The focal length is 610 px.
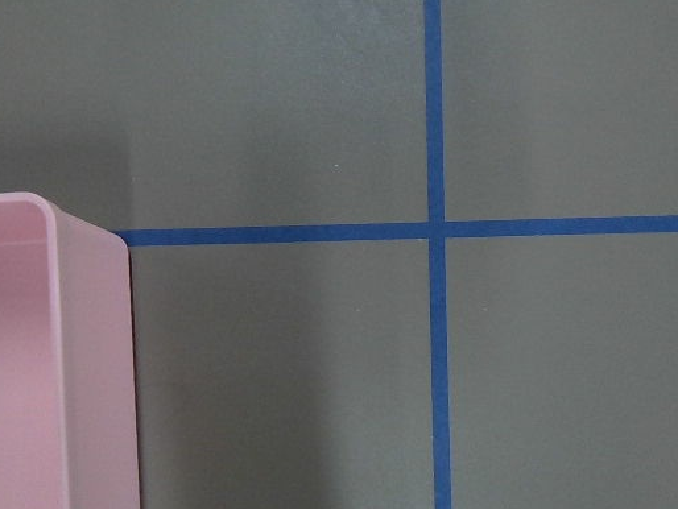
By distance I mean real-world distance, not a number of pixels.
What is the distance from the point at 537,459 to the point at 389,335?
11.5cm

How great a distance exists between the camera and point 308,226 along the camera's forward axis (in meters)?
0.375

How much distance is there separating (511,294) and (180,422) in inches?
8.49

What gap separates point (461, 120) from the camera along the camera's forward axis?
0.372 m

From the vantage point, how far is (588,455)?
35.6 cm

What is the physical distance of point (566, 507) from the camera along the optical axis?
35.6 cm

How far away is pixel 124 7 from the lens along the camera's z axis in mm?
390

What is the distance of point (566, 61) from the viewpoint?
0.369 metres

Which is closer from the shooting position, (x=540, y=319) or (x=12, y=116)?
(x=540, y=319)

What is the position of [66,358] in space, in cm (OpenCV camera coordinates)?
(-12.2, 4.7, 27.9)

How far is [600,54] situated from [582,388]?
0.203 meters

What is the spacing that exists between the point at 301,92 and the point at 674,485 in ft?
1.072

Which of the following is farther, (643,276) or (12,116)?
(12,116)

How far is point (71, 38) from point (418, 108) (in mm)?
221

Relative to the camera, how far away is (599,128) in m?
0.366

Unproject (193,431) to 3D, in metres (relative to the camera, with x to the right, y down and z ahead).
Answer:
(-0.088, 0.108, 0.373)

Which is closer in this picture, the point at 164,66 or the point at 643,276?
the point at 643,276

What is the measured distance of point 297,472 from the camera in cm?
36.8

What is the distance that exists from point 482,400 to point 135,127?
27.1 cm

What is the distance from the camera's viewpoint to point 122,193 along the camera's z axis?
15.11 inches

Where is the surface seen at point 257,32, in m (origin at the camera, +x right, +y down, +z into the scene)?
(-0.050, -0.138, 0.383)
